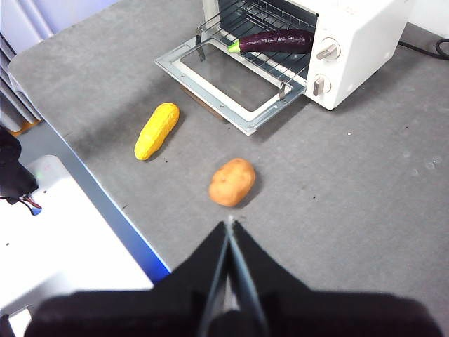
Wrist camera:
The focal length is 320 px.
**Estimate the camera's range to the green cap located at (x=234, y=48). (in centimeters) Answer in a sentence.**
The range from the camera to the green cap located at (x=234, y=48) is 61.5cm.

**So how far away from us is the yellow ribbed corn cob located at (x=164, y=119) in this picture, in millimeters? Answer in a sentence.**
From the lens, the yellow ribbed corn cob located at (x=164, y=119) is about 600mm away.

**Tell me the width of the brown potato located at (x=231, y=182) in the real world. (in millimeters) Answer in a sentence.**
The width of the brown potato located at (x=231, y=182) is 60mm.

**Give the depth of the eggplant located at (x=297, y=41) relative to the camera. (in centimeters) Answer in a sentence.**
The distance between the lens and the eggplant located at (x=297, y=41) is 56.9cm.

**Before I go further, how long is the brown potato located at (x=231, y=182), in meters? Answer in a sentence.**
Measured along its longest side, the brown potato located at (x=231, y=182) is about 0.087m.

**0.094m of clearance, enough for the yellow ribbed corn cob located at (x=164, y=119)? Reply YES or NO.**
YES

